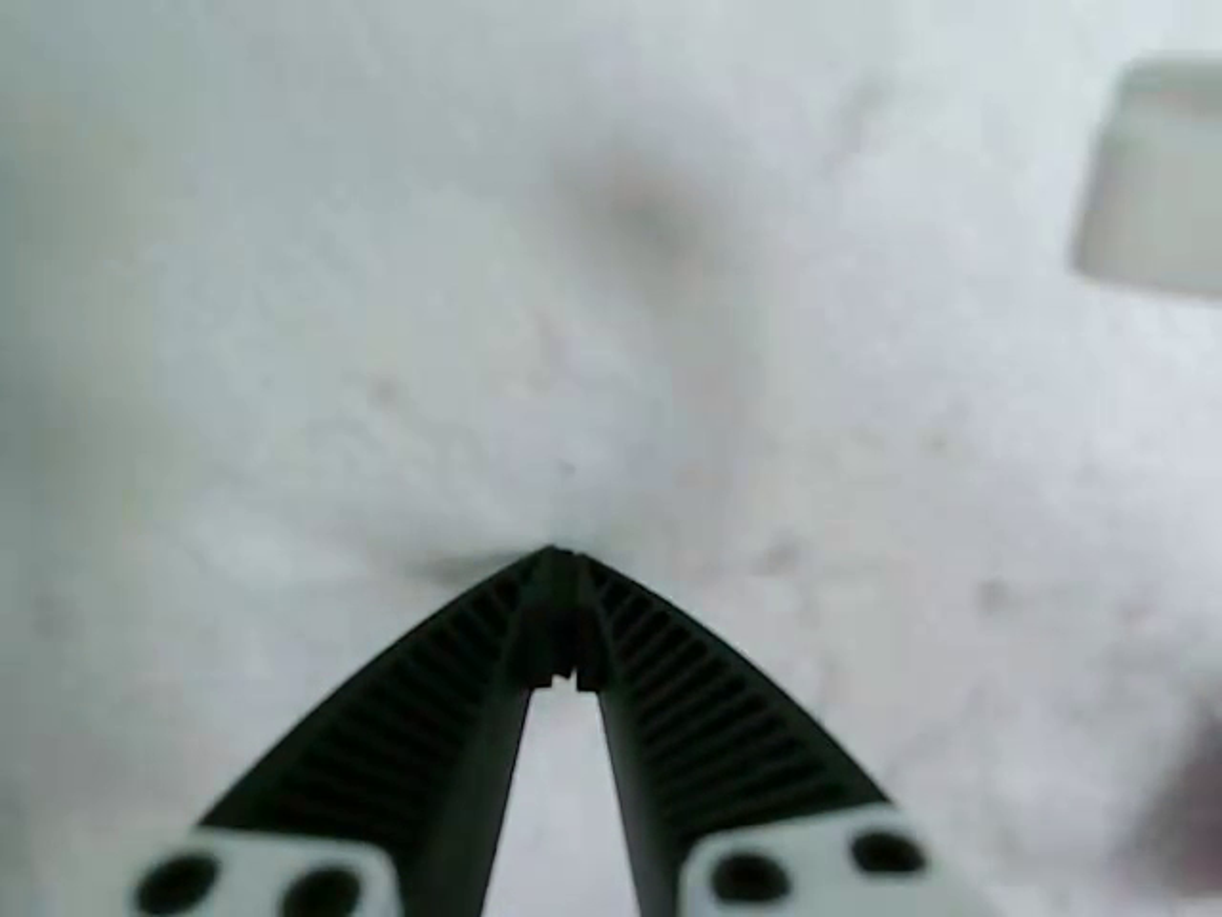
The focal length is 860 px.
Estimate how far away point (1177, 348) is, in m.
0.128
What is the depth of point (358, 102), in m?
0.109
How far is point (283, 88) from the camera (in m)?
0.108
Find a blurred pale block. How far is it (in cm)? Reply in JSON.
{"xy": [1156, 172], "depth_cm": 11.4}
